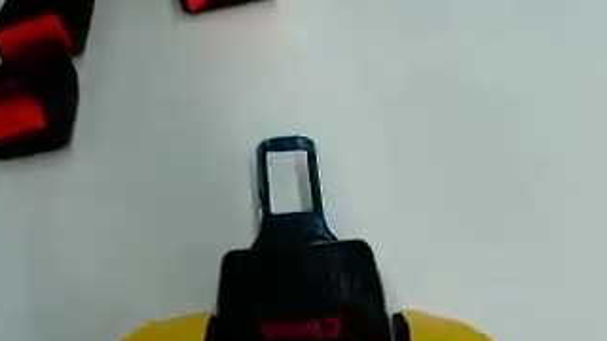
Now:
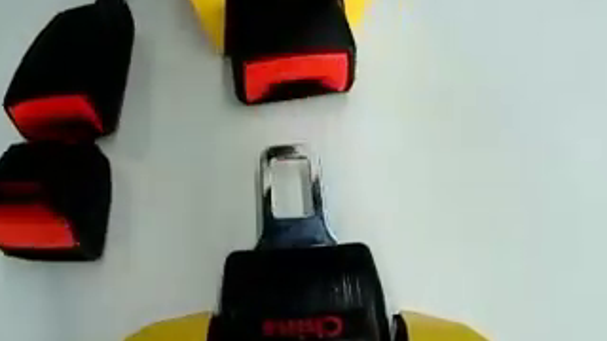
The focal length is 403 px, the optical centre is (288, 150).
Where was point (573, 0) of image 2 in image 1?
out of view
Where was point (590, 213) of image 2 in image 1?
[514, 88]
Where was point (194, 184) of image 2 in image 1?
[147, 80]
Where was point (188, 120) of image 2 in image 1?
[143, 35]
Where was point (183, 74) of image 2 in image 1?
[139, 4]
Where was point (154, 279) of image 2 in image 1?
[112, 157]
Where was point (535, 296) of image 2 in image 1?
[463, 153]
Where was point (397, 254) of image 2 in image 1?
[323, 118]
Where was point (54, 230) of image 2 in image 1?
[28, 116]
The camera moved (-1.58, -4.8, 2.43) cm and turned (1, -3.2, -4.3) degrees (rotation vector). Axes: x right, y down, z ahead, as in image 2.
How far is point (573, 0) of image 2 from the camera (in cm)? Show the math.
Match in image 1: out of view, so can't triangulate
Depth ≈ 22.0 cm
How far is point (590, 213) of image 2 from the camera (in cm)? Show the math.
Match in image 1: (514, 88)
Lens distortion: too large to triangulate
Depth ≈ 14.6 cm
